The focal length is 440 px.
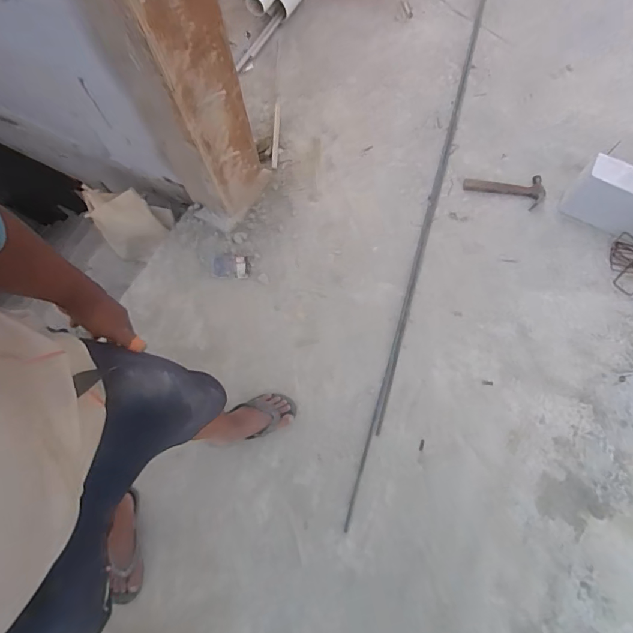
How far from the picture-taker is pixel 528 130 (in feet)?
5.510

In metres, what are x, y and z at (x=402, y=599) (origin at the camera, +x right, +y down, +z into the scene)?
(0.223, 0.713, 1.155)

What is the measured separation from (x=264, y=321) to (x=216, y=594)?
735mm

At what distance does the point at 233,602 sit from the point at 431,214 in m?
1.285

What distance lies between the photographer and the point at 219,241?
1.530 meters

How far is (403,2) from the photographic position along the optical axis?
6.464ft

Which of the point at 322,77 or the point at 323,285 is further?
the point at 322,77

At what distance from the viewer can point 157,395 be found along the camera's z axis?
659 mm

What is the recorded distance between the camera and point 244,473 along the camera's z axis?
4.189 feet

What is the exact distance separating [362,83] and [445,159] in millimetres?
548

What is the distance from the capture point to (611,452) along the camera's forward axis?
1.256 meters

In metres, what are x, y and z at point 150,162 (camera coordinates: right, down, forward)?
(-0.582, -0.545, 1.554)

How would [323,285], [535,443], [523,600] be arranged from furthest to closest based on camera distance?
[323,285] → [535,443] → [523,600]

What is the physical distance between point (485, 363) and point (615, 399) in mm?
408

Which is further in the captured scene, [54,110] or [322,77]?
[322,77]

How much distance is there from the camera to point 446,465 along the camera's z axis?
124.3 centimetres

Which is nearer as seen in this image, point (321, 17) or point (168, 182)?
point (168, 182)

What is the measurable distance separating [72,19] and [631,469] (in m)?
1.887

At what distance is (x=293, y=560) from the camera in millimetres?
1202

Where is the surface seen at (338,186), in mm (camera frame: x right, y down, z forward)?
(82, -484, 1595)

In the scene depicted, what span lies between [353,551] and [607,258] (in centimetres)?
123.9

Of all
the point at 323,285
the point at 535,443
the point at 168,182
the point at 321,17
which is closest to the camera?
the point at 535,443

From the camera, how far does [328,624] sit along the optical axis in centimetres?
115.9
